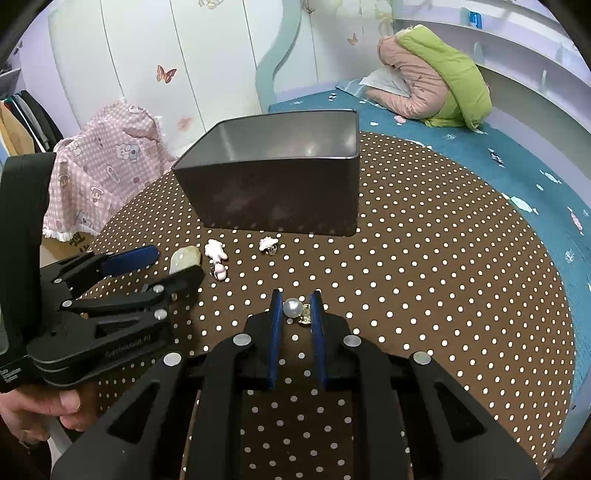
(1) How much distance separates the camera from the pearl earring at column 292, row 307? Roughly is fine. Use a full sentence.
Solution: The camera sees the pearl earring at column 292, row 307 at a depth of 13 cm.
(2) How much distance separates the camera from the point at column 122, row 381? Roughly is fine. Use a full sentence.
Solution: The camera sees the point at column 122, row 381 at a depth of 11 cm.
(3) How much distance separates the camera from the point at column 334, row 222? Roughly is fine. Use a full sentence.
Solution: The camera sees the point at column 334, row 222 at a depth of 17 cm.
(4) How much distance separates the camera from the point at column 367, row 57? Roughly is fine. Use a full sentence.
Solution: The camera sees the point at column 367, row 57 at a depth of 119 cm.
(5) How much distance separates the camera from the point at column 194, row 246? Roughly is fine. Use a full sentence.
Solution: The camera sees the point at column 194, row 246 at a depth of 18 cm.
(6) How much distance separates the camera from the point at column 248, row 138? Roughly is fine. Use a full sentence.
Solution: The camera sees the point at column 248, row 138 at a depth of 22 cm.
